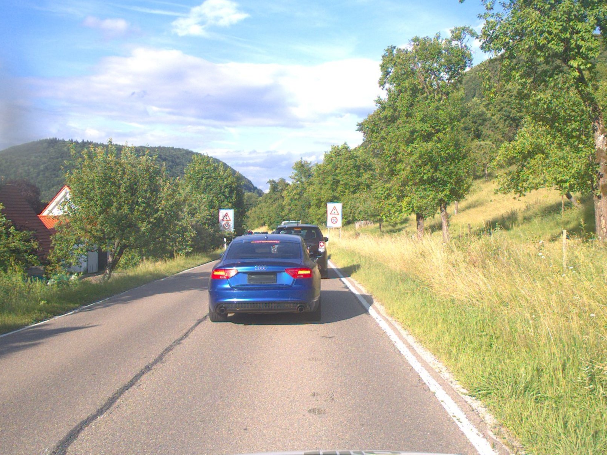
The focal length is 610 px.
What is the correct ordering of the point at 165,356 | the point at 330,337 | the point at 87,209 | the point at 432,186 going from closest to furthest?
1. the point at 165,356
2. the point at 330,337
3. the point at 432,186
4. the point at 87,209

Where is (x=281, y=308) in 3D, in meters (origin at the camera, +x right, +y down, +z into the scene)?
(-0.33, 1.15, 9.08)

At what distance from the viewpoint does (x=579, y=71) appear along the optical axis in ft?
40.3

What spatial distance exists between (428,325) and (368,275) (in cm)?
900

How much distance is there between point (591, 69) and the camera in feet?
37.8

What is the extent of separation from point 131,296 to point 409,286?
21.7 feet

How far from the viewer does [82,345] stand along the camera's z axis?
8224 millimetres

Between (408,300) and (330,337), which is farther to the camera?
(408,300)

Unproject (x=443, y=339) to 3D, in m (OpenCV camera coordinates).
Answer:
(1.84, 1.41, 8.05)

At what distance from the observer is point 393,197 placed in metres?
30.2

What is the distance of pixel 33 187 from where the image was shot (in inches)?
3036

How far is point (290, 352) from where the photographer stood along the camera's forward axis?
24.2ft

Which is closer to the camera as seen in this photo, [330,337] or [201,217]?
[330,337]

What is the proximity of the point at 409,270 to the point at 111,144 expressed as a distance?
63.1ft

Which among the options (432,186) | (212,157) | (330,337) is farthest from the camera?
(212,157)

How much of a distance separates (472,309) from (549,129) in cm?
521

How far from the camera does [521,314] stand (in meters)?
7.56

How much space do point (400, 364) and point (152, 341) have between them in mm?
3527

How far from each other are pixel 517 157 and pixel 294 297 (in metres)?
18.1

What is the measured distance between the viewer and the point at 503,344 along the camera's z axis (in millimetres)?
7142

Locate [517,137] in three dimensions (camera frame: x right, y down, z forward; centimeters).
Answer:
(929, -374, 2632)

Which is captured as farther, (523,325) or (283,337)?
(283,337)

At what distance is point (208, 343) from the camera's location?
8230 mm
